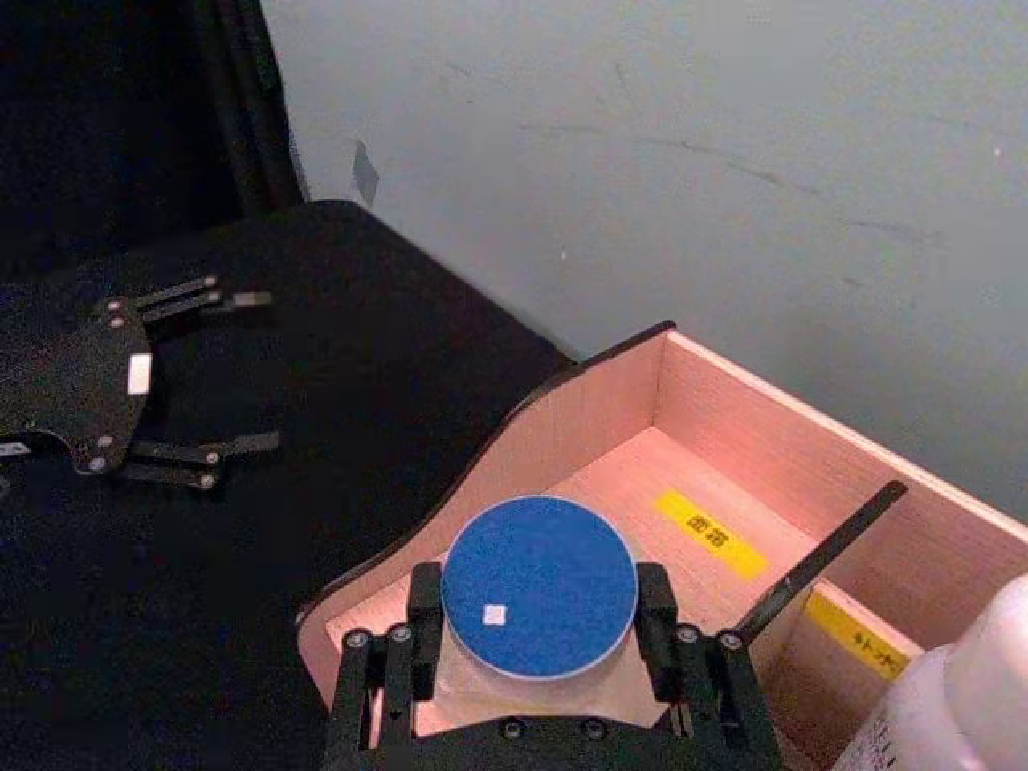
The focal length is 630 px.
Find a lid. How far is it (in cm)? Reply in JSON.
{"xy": [538, 587], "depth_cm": 14.9}
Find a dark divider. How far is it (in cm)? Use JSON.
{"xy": [818, 554], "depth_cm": 18.8}
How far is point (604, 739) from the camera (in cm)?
10.0
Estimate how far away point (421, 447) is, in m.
0.421
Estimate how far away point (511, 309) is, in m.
0.553
